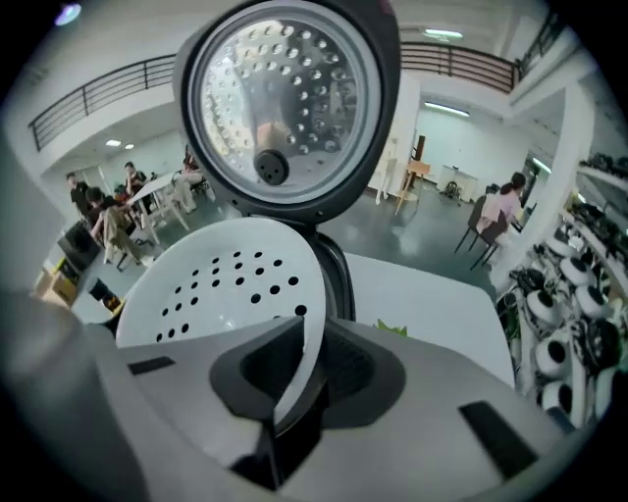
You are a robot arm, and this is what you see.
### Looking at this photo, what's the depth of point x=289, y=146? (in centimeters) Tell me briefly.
Its depth is about 15.6 cm.

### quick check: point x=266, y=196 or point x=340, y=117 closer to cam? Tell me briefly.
That's point x=340, y=117.

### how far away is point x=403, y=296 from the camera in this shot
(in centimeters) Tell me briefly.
34.4 cm or so.

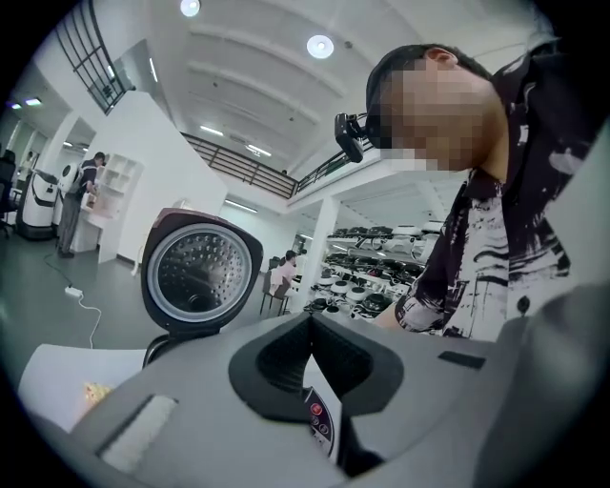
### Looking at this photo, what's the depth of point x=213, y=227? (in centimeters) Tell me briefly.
Its depth is about 26.2 cm.

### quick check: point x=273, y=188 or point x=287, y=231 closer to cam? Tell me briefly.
That's point x=273, y=188.

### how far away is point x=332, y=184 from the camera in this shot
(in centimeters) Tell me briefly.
257.4 cm or so.

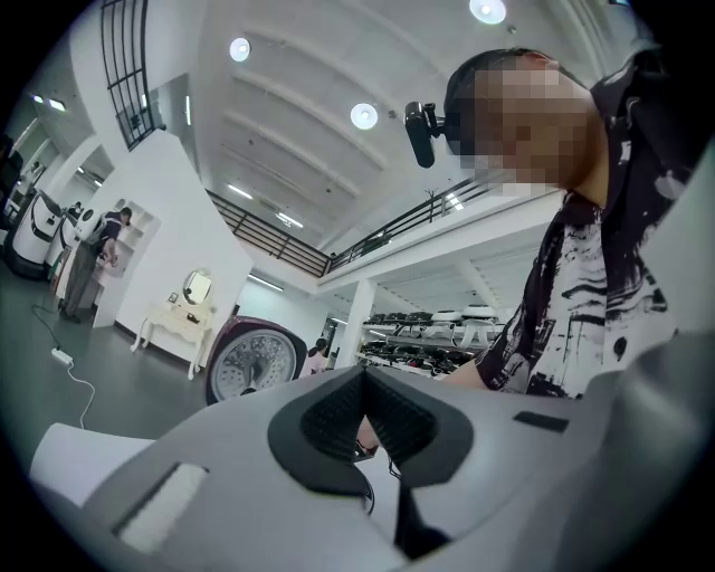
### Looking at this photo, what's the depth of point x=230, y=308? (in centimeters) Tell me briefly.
Its depth is about 238.5 cm.

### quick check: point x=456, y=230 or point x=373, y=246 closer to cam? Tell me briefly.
That's point x=456, y=230.

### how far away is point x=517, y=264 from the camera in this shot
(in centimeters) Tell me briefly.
173.1 cm or so.

